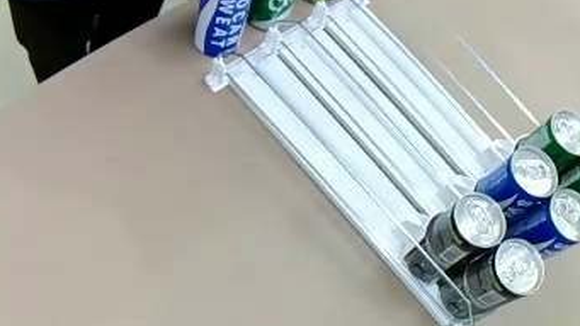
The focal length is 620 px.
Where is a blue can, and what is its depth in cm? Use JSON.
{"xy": [524, 182], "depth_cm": 54.0}
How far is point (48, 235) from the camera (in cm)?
53.5
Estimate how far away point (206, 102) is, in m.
0.63
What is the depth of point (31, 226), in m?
0.53
